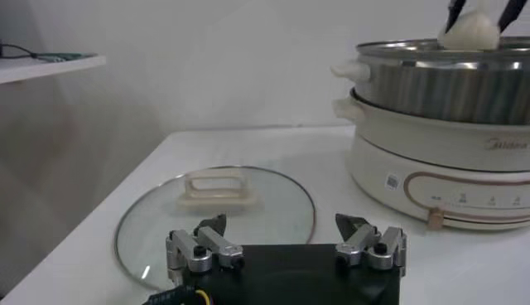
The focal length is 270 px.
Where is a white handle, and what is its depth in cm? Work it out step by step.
Pixel: (352, 70)
Edge pixels: (331, 71), (369, 71)
Size in the image = 369 - 331 = 38 px
Real size ~ 5.2 cm
Depth = focal length * real size / size in the image = 270 * 5.2 / 38 = 36.9 cm
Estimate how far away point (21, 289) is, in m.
0.298
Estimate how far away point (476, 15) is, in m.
0.366
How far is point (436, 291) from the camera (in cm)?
27.6
